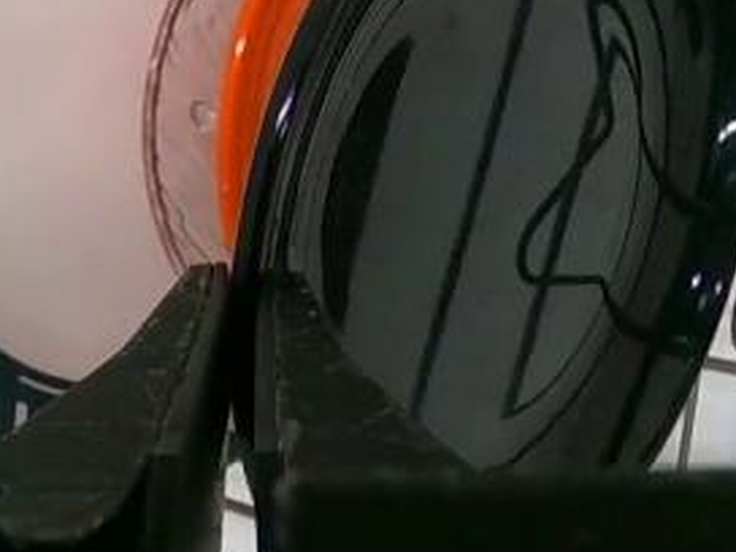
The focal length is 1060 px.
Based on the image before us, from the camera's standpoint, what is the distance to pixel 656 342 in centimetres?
21.9

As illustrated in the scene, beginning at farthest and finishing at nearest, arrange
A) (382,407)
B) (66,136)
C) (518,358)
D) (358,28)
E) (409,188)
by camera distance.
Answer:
(66,136)
(518,358)
(409,188)
(358,28)
(382,407)

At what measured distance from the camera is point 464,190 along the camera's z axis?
17.4 centimetres

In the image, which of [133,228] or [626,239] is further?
[133,228]

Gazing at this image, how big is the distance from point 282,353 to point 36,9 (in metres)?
0.146

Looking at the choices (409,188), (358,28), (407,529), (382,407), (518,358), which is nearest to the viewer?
(407,529)

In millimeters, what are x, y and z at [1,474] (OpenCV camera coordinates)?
(-27, 15, 77)

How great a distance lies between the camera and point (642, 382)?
0.219m

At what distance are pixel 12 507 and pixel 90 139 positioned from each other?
17.7cm

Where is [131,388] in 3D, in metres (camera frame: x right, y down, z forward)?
(-0.022, 0.010, 0.098)

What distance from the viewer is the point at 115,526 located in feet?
0.201

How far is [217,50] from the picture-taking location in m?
0.213

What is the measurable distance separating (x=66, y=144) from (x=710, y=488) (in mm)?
216

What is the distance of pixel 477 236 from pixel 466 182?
1.1 cm

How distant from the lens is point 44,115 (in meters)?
0.228

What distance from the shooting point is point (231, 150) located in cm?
20.6

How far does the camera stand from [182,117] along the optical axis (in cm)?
21.6

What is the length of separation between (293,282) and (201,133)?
9.2cm

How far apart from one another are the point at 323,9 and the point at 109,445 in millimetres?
65

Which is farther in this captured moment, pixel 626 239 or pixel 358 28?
pixel 626 239

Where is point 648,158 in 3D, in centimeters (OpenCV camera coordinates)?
(5.3, -2.3, 20.6)

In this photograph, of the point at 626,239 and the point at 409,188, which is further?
the point at 626,239

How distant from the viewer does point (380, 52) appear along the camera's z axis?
0.148 m
